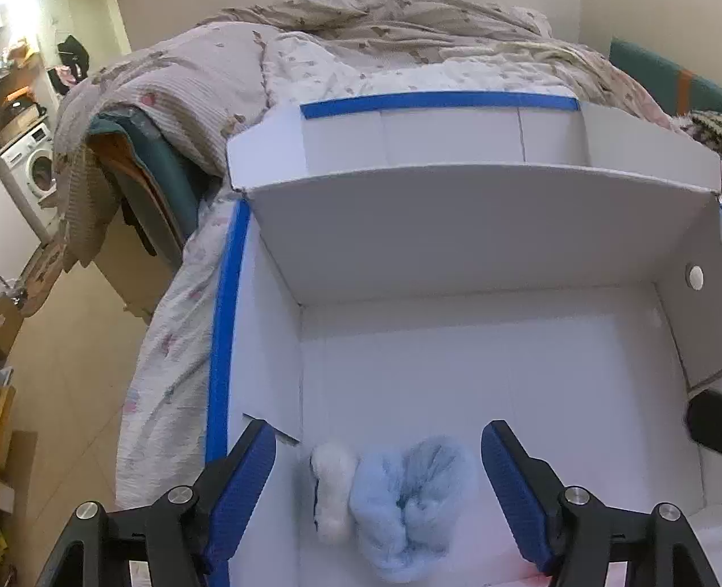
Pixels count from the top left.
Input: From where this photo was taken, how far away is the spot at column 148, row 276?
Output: Maybe 785 mm.
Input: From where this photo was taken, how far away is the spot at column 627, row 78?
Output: Maybe 637 mm.
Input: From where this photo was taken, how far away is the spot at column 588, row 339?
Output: Maybe 233 mm.
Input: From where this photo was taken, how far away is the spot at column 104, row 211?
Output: Maybe 452 mm.
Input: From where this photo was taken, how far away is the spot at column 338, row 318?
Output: Maybe 270 mm.
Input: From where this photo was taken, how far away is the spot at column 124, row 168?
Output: Maybe 356 mm.
